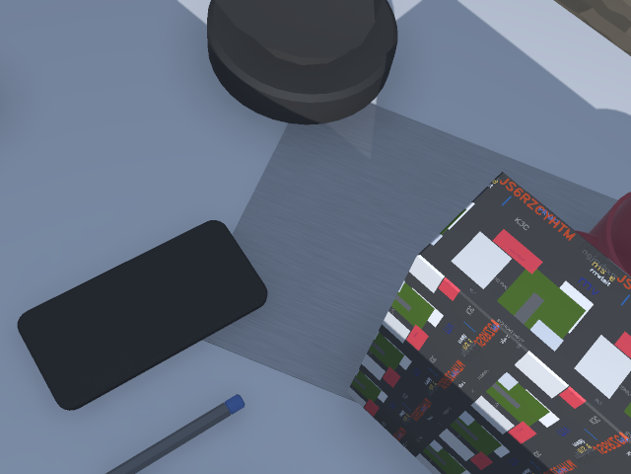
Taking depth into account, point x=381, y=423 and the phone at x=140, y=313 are 6.4 inches apart.
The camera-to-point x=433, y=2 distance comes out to 25.8 inches.
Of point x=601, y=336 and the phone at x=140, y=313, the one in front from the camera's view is point x=601, y=336.
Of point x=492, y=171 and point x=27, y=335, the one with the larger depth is point x=492, y=171.
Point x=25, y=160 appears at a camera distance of 21.6 inches.
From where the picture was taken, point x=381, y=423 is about 19.2 inches away.
